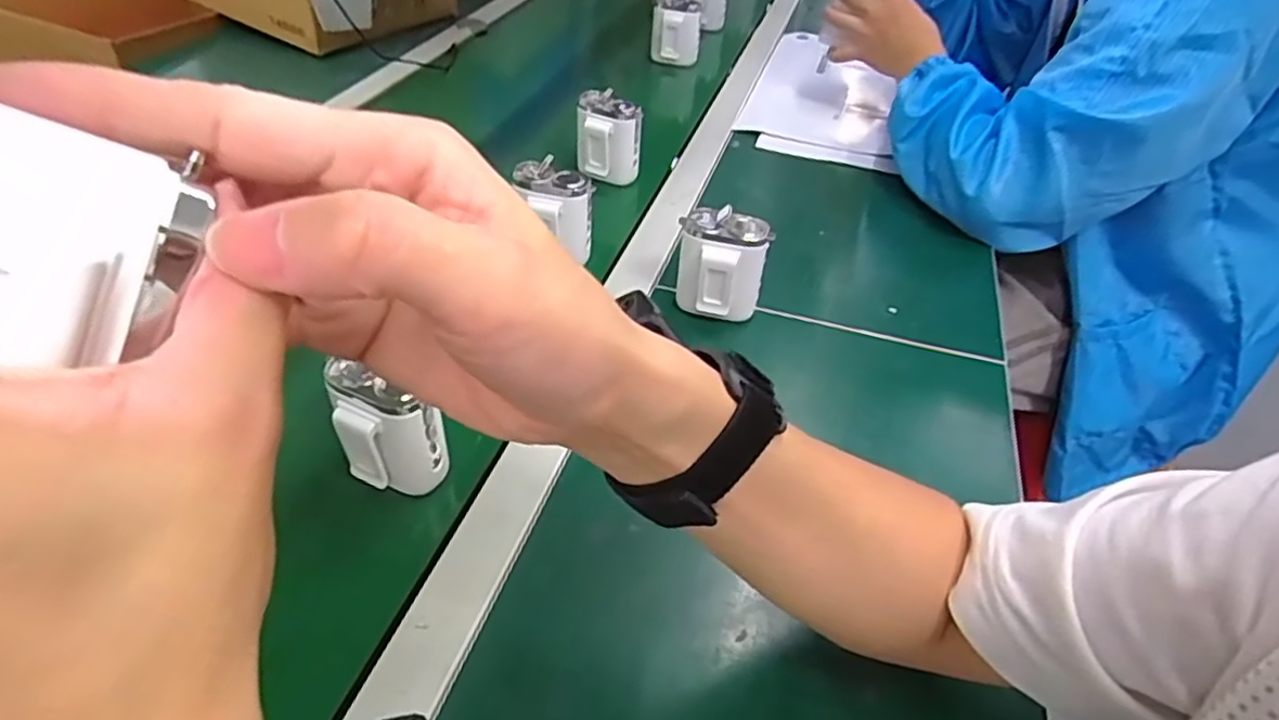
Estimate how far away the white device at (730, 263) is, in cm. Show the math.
Edges: (726, 204), (726, 321)
Real size: about 9.5 cm
Apparent size = 321 - 204 = 117 px
Focal length: about 720 px
Distance from the camera = focal length * real size / apparent size = 720 * 9.5 / 117 = 58.5 cm
